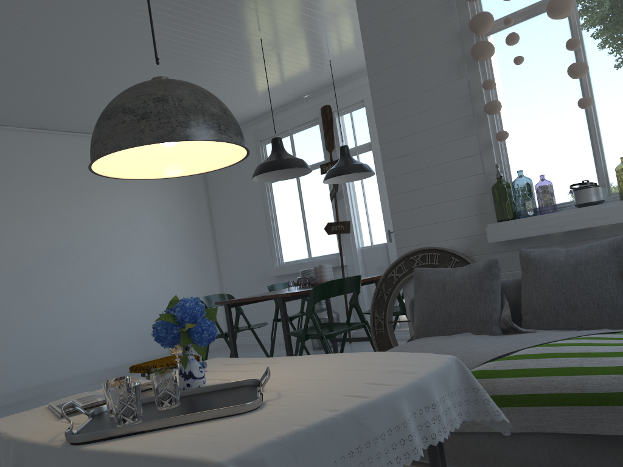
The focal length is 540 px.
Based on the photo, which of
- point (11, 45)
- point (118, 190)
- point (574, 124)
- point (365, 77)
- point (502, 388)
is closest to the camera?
point (502, 388)

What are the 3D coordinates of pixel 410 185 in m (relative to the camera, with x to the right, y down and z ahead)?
(0.80, -0.47, 4.38)

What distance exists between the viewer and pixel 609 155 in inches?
137

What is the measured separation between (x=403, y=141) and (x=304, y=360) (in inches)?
101

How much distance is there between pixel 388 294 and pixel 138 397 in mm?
3077

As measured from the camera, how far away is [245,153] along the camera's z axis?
2.16 meters

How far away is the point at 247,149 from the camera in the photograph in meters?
2.05

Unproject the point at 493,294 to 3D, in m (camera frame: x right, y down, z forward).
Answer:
(1.13, 0.32, 3.37)

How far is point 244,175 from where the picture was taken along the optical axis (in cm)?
911

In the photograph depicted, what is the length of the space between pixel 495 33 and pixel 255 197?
560cm

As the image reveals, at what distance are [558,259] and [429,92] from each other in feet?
5.62

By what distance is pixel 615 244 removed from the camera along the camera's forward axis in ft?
9.99

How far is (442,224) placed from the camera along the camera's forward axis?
4.22 meters

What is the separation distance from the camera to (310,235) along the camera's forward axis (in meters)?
8.32

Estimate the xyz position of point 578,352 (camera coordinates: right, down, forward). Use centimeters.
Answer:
(124, 51, 250)

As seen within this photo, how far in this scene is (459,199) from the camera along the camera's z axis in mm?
4117

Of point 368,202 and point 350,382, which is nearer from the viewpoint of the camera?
point 350,382

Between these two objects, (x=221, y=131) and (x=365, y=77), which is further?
(x=365, y=77)

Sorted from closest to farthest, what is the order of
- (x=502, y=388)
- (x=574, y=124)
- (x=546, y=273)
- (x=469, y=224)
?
(x=502, y=388) → (x=546, y=273) → (x=574, y=124) → (x=469, y=224)

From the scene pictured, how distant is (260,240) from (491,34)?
5.66 m

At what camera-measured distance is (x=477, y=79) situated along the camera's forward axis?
13.0 feet

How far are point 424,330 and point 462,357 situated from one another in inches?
29.6
